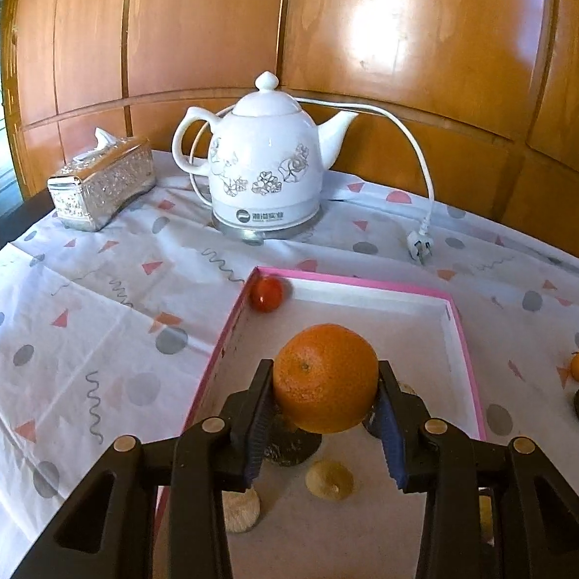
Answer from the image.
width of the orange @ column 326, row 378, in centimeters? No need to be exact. I'd estimate 4 cm.
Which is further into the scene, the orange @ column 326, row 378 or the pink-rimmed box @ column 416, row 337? The pink-rimmed box, by depth.
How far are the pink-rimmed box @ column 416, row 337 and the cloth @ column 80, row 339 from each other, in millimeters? roughly 317 mm
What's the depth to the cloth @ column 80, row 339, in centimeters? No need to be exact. Its depth is about 22 cm.
